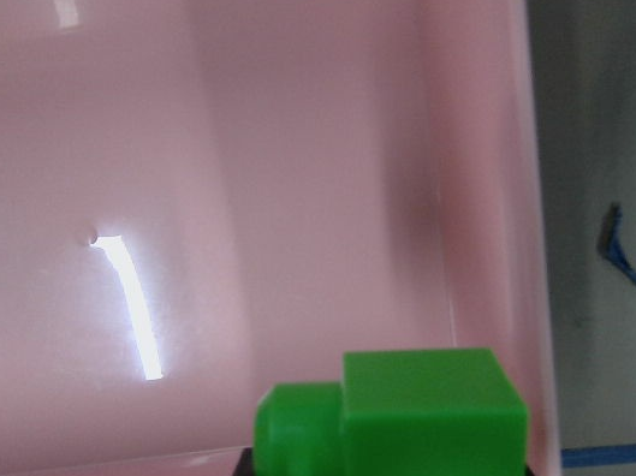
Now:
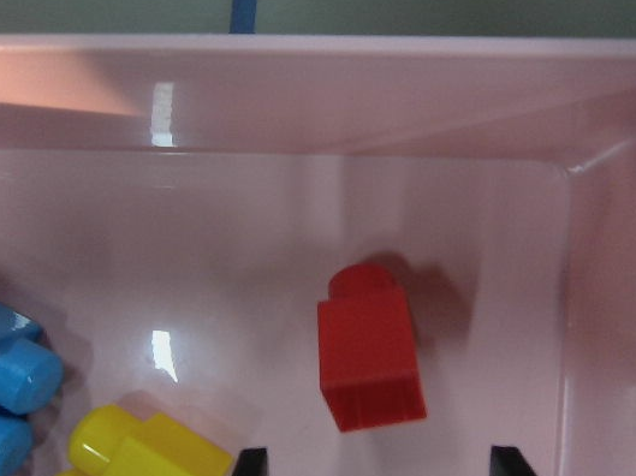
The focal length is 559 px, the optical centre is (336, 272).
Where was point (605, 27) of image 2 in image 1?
out of view
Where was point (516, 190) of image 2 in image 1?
out of view
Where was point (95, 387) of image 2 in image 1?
out of view
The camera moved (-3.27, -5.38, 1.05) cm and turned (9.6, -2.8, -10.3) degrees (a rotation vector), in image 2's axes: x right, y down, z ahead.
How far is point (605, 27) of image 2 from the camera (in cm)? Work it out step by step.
Match in image 1: out of view, so can't triangulate
Depth ≈ 22.2 cm
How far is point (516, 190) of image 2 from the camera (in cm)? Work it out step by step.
Match in image 1: out of view, so can't triangulate
Depth ≈ 22.7 cm
